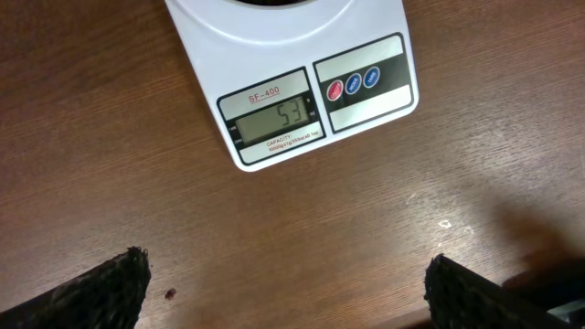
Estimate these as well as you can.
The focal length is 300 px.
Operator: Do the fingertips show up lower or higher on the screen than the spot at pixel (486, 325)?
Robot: Higher
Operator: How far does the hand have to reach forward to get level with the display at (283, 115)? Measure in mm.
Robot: 144 millimetres
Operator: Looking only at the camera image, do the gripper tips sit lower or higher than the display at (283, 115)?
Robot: Lower
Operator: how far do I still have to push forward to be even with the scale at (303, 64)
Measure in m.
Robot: 0.150 metres
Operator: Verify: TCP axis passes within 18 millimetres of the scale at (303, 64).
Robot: No
